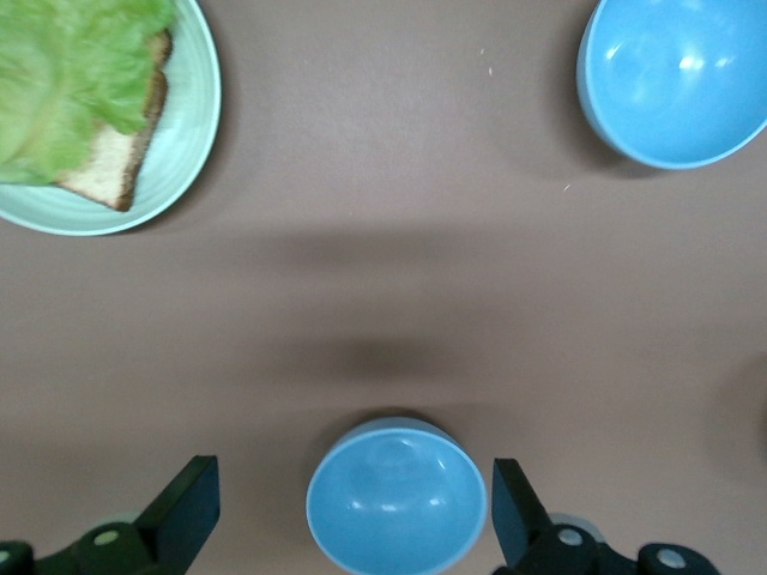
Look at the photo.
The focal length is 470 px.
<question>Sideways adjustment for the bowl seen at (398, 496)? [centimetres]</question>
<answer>Right: 1.9 centimetres.</answer>
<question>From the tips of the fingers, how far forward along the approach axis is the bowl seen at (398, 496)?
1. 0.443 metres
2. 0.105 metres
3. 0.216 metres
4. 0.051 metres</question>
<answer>3. 0.216 metres</answer>
